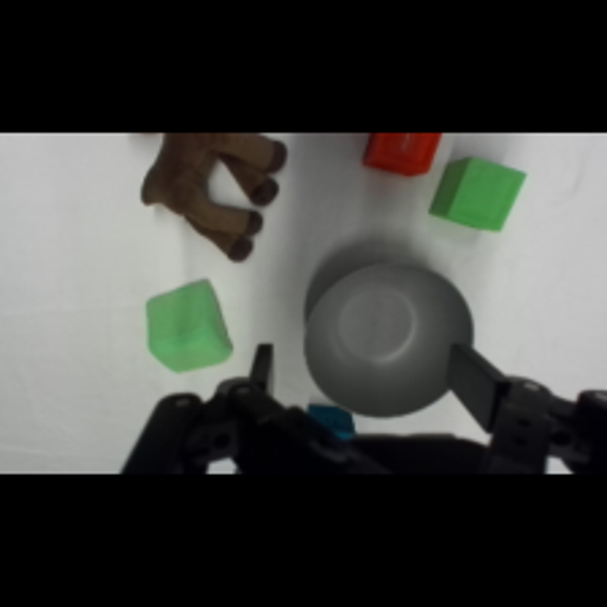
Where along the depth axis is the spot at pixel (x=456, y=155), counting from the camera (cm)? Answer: Maybe 34.5cm.
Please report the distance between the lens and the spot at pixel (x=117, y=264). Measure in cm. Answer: Maybe 38.0cm.
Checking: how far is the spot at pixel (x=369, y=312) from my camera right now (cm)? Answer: 38.9cm, roughly.
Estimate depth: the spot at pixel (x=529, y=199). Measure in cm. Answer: 35.6cm, roughly.
